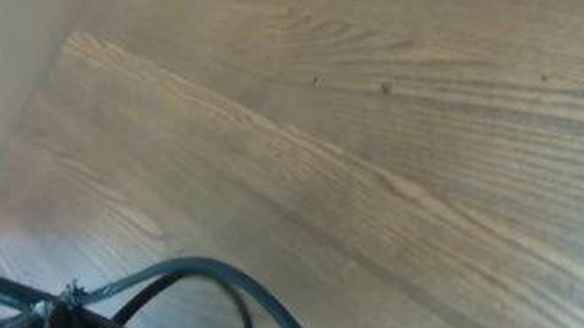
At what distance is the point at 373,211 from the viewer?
1.626 feet

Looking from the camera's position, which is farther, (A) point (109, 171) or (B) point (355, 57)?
(A) point (109, 171)

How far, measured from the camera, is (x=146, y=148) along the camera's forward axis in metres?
0.738

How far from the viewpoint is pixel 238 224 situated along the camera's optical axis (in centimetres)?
59.6

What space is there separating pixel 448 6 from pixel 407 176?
165 millimetres

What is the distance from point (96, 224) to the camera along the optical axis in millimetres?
755

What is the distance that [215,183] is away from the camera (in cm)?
63.7

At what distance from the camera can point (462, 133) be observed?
46.1 centimetres

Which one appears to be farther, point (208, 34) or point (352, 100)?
point (208, 34)

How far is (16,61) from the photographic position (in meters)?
0.964

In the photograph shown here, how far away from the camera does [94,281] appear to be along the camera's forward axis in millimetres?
719

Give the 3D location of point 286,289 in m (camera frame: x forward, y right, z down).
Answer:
(0.531, -0.002, 0.112)

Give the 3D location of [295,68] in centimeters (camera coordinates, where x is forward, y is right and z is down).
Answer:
(61.5, 0.5, -10.2)

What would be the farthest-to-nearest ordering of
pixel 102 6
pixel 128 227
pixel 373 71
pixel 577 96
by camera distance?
pixel 102 6
pixel 128 227
pixel 373 71
pixel 577 96

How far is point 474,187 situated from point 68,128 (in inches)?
25.18

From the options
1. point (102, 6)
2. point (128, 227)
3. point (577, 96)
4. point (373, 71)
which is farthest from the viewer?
point (102, 6)

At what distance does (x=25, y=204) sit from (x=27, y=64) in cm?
24.0

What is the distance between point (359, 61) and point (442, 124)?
0.124m

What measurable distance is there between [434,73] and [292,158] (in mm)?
165

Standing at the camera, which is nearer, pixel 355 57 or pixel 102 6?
pixel 355 57

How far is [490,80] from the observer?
1.503ft

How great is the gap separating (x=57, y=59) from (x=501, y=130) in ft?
2.528

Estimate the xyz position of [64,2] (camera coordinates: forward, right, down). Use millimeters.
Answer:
(976, -363, -263)
